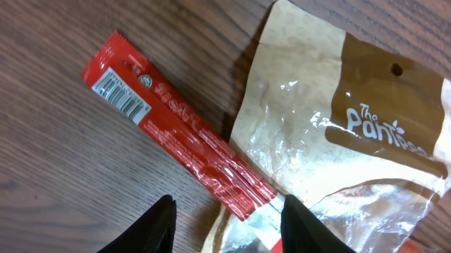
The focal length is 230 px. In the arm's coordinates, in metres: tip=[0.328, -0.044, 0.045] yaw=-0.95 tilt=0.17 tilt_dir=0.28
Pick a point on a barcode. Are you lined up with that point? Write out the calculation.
Barcode: at (110, 87)
Spot straight below the gripper: (221, 169)
Error right in the picture ≈ -0.060 m
Error up in the picture ≈ 0.044 m
Picture right, in the arm's axes = (cos(yaw), sin(yaw)) = (cos(-0.95), sin(-0.95)) = (0.582, -0.813)
Picture up, in the arm's axes = (-sin(yaw), cos(yaw)) = (0.813, 0.582)
Move = error right * picture right + error up * picture up = -0.060 * (0.582, -0.813) + 0.044 * (0.813, 0.582) = (0.001, 0.074) m
Target = tip + move = (0.328, -0.044) + (0.001, 0.074) = (0.329, 0.030) m
Length of the move = sqrt(0.001^2 + 0.074^2) = 0.074 m
Lined up (within 0.02 m)? 0.074 >= 0.02, so no
